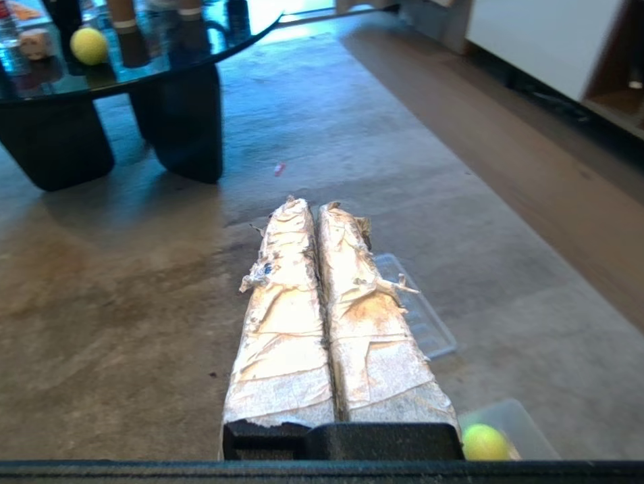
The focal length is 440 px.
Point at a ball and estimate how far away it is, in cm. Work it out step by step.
Pixel: (89, 46)
Edge pixels: (89, 27), (89, 65)
Size in the image = 65 - 27 = 38 px
Actual size: about 7.0 cm
Depth = focal length * actual size / size in the image = 440 * 7.0 / 38 = 81.1 cm
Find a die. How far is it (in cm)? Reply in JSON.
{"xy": [35, 44], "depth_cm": 89.1}
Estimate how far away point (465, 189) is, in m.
1.205
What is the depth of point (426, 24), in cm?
201.9
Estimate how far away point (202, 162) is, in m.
1.240
